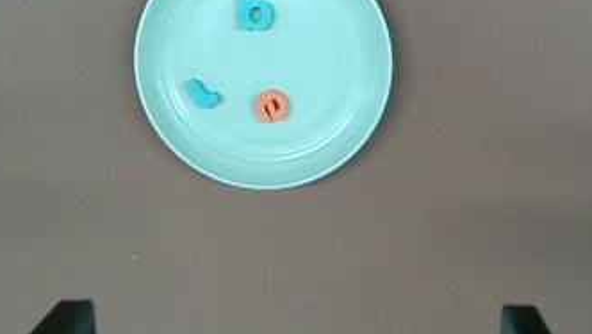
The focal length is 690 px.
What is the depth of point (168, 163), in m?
0.57
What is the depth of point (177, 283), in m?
0.59
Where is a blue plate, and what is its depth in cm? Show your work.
Position in the image: (261, 13)
Opposite edges: (134, 61), (391, 61)
Apparent span = 391 - 134 = 257 px
True span ~ 19.9 cm
Distance = focal length * true span / apparent span = 690 * 19.9 / 257 = 53.4 cm
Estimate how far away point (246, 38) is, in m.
0.55
